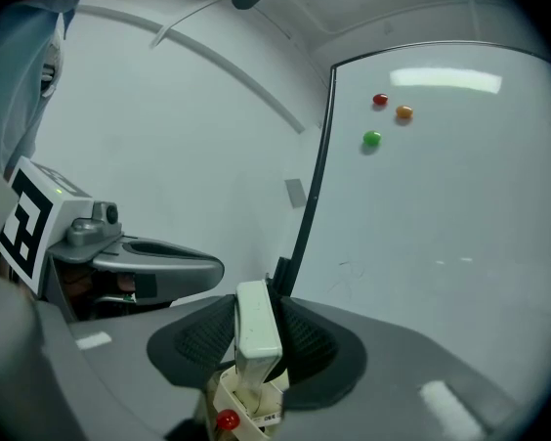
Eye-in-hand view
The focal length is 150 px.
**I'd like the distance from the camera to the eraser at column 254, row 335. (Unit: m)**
Close to 0.078 m.

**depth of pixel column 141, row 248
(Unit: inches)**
4.2 in or so.

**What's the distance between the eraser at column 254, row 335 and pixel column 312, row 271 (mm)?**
It's about 156 mm.

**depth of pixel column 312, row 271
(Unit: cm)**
21.7 cm or so.

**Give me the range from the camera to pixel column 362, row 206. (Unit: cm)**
It's about 19.5 cm away.

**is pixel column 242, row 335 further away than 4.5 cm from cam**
yes

